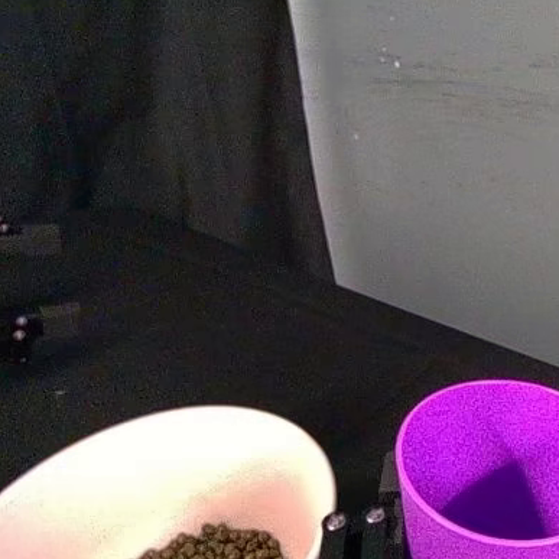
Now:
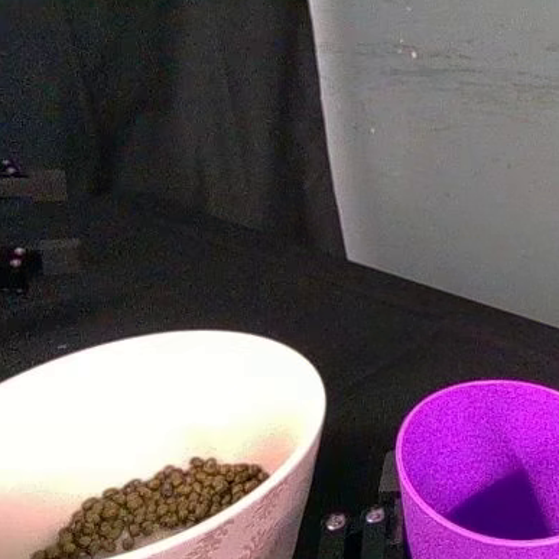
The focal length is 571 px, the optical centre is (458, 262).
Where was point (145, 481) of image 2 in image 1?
[159, 551]
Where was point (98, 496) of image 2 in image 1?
out of view
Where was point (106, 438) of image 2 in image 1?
[120, 515]
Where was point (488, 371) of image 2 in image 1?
hidden
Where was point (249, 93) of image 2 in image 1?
[230, 101]
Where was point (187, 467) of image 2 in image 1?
[198, 534]
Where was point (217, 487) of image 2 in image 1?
[229, 556]
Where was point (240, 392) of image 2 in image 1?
[248, 464]
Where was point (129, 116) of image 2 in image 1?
[108, 126]
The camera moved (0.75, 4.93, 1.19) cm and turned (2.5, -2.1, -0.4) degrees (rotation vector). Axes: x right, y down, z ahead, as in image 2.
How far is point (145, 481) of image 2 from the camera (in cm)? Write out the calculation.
Same point in image 1: (159, 551)
Lens distortion: small
Corrected for the turn = (159, 551) rotated by (-2.5, 2.1, 0.4) degrees = (177, 575)
Disparity in y = 575 − 481 = 94 px
Pixels from centre = 575 − 262 = 313 px
Depth = (focal length × move down − pixels from centre × move ahead) / disparity = (571 × 4.93 − 313 × 1.19) / 94 = (2815.03 − 372.47) / 94 = 2442.56 / 94 = 26.0 cm
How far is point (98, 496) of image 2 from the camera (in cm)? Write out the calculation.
Same point in image 1: out of view, so can't triangulate
Depth by eye ≈ 24.3 cm
